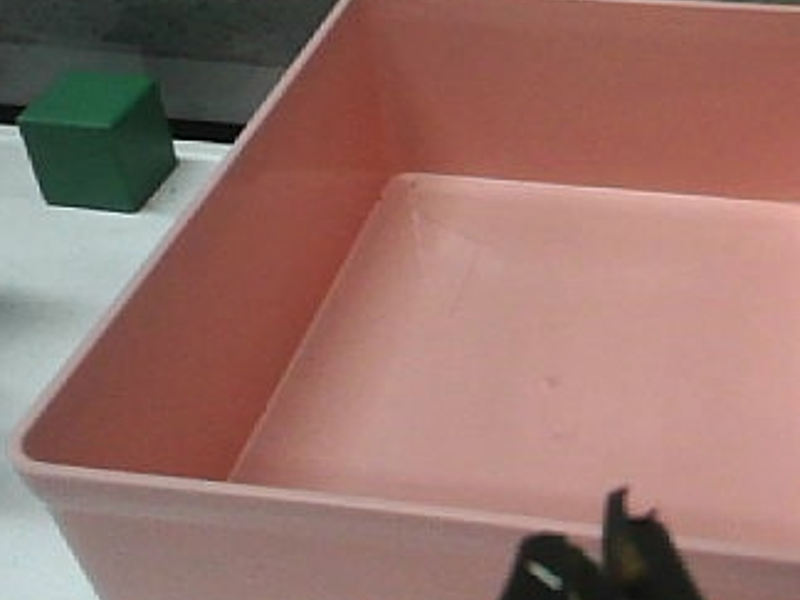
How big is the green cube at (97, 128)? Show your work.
Physical size ≈ 6.7 cm
Endpoints: (97, 72), (97, 208)
Size in pixels = 208 - 72 = 136 px
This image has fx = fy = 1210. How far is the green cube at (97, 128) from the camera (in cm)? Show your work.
Distance = focal length × physical size / size in pixels = 1210 × 6.7 / 136 = 59.6 cm
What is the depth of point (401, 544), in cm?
32.1
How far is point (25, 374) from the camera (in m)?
0.507
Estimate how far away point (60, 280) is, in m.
0.557
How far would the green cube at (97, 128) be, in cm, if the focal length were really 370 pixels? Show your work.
Distance = focal length × physical size / size in pixels = 370 × 6.7 / 136 = 18.2 cm
